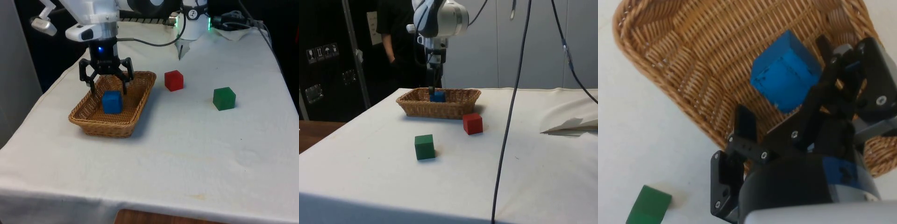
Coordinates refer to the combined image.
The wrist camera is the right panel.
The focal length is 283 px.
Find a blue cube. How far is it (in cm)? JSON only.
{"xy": [785, 76], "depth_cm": 25.4}
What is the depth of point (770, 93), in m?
0.267
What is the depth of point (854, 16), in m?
0.228
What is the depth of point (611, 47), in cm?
32.9
